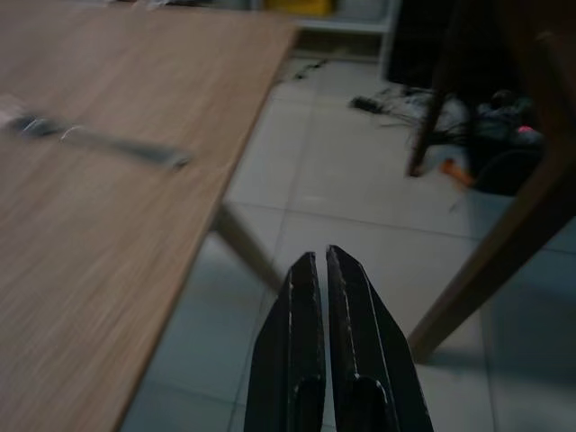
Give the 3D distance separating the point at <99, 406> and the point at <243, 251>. 18.9 inches
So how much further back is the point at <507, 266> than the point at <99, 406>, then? 11.4 inches
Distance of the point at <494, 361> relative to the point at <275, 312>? 37.9 inches
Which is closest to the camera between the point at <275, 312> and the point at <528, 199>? The point at <275, 312>
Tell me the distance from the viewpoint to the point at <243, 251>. 25.7 inches
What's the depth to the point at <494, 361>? 34.1 inches
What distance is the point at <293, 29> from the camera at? 15.4 inches
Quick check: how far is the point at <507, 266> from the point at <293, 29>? 15.0 inches
